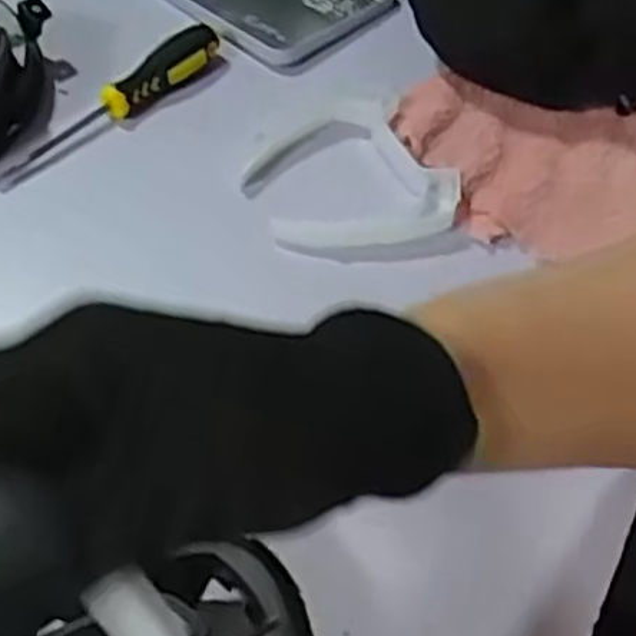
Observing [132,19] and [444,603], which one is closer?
[444,603]

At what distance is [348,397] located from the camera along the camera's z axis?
0.264 metres

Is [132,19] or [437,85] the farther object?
[132,19]

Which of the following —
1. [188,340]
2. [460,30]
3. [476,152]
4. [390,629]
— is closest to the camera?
[188,340]

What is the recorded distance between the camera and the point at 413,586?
35.9cm

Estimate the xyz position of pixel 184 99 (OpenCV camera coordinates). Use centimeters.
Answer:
(-7.8, -12.7, 54.3)

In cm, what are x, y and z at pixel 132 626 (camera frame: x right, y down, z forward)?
(-4.4, 7.3, 22.7)

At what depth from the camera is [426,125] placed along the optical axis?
0.515 m

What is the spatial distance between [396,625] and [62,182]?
1.053 ft

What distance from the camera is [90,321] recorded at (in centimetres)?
23.9

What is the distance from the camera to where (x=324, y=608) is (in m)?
0.359

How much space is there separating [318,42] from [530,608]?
36.4 cm

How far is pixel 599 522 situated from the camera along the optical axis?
1.175ft

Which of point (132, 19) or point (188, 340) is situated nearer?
point (188, 340)

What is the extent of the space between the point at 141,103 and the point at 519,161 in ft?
0.707

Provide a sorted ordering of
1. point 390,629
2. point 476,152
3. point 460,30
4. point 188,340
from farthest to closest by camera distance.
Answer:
point 460,30 > point 476,152 > point 390,629 > point 188,340

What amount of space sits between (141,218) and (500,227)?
0.212m

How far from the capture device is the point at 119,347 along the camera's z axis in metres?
0.245

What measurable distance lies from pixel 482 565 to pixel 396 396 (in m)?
0.125

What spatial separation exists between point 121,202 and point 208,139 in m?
0.063

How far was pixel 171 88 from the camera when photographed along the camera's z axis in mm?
538

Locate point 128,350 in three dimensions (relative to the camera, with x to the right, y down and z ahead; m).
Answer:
(-0.050, 0.008, 0.247)

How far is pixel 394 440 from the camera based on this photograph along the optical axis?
0.270 meters
